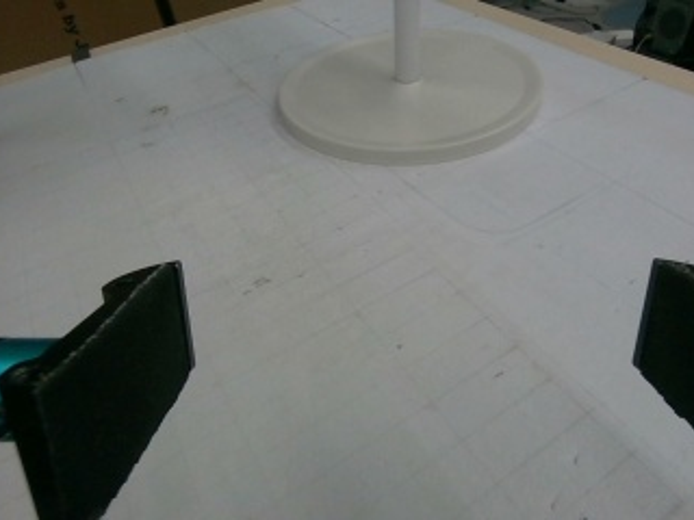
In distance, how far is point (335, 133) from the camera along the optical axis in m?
0.33

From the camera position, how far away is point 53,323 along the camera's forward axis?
0.812ft

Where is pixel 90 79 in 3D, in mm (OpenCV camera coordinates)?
(-258, -182, 478)

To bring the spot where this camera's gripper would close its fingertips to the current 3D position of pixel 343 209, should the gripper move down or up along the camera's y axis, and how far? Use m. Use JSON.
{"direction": "up", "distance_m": 0.037}

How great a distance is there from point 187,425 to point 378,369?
0.08 m

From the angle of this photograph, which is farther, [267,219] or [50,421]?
[267,219]

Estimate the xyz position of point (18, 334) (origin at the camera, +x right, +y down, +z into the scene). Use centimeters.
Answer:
(-16.8, 3.8, 24.5)

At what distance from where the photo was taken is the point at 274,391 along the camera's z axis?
20.4 centimetres

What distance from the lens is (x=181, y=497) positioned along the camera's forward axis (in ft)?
0.58

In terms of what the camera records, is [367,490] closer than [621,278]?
Yes

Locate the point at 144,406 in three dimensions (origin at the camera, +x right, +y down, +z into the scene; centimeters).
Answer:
(-3.4, 2.4, 7.9)

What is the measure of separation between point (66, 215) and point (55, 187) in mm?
41

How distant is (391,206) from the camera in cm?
28.3

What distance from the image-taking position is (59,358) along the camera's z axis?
0.06 metres

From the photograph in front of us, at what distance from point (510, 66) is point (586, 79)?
0.06 meters

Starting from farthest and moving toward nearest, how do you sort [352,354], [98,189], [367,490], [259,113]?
[259,113] → [98,189] → [352,354] → [367,490]

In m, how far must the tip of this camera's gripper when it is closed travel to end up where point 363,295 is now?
0.12

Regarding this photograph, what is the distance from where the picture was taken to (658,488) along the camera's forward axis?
158 mm

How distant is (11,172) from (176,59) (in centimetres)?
20.2

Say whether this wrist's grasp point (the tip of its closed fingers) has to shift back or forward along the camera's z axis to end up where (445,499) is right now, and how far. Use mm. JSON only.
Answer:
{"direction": "forward", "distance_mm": 53}

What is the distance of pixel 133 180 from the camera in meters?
0.34

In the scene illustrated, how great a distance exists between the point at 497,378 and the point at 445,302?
0.151 ft

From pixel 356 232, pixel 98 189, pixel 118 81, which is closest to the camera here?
pixel 356 232

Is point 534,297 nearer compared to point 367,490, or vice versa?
point 367,490

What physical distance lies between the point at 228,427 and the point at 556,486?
4.98 inches

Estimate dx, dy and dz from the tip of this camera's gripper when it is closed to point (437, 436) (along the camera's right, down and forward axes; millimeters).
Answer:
(23, 62, 69)

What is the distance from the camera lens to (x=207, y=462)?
0.608ft
